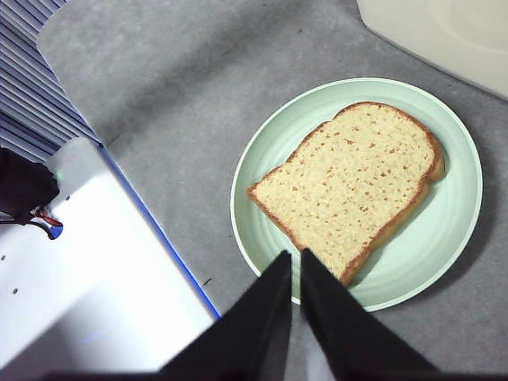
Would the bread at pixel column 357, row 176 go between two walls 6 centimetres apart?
no
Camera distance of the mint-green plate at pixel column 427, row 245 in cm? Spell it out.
thirty centimetres
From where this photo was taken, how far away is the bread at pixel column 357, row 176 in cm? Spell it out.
thirty-two centimetres
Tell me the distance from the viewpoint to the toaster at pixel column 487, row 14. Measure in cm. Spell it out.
twenty-six centimetres
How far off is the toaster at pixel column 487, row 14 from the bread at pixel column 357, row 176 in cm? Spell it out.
fourteen centimetres
